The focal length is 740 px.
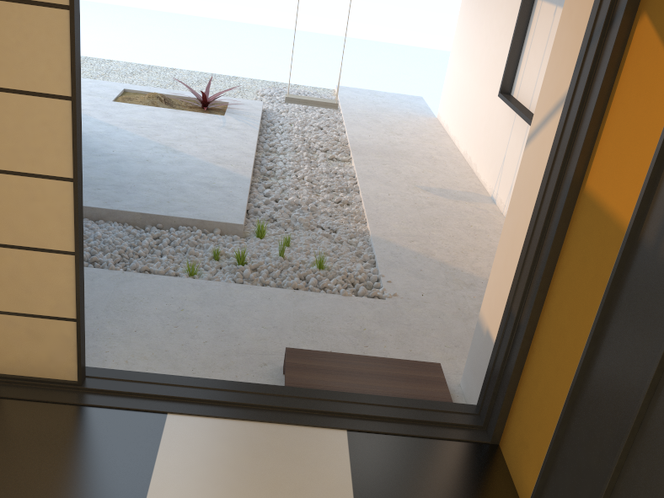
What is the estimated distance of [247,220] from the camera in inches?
193

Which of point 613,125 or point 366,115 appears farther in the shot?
point 366,115

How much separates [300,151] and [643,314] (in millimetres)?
4840

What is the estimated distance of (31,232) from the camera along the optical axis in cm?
247

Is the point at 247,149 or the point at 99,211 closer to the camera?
the point at 99,211

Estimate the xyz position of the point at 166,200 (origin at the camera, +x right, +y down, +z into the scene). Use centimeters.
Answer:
(-107, -31, 481)

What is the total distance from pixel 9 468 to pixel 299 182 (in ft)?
12.5

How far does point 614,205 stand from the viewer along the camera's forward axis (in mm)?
2142

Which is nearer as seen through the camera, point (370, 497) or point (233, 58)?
point (370, 497)

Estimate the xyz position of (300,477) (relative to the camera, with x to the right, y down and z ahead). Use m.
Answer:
(-0.11, 0.77, 2.44)

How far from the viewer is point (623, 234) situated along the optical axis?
2.07 metres

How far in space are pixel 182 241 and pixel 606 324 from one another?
2879mm

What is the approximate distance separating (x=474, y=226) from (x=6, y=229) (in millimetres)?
3587

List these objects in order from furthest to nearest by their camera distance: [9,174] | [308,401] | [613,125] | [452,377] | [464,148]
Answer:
[464,148], [452,377], [308,401], [9,174], [613,125]

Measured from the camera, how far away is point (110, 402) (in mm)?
2658

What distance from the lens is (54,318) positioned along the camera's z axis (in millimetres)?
2604

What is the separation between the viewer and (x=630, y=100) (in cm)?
214

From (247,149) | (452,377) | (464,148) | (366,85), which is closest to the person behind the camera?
(452,377)

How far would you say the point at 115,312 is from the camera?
3.53 meters

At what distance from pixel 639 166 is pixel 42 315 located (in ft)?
6.50

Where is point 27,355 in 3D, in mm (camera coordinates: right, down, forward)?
(-1109, 385, 2658)

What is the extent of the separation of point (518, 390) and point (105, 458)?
146 cm

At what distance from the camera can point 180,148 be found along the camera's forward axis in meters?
5.86
